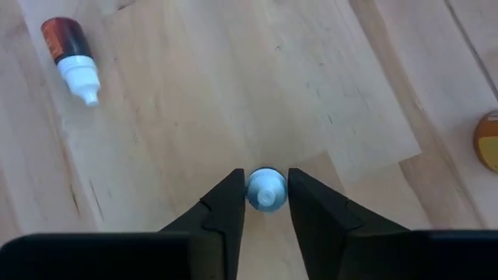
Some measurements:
Q1. please estimate depth for the small white-capped bottle at (61, 28)
Report lengths in cm.
A1. 13.4 cm.

Q2. Give the true size of the small white-capped bottle at (61, 28) along its longest axis. Report lengths in cm.
A2. 5.1 cm.

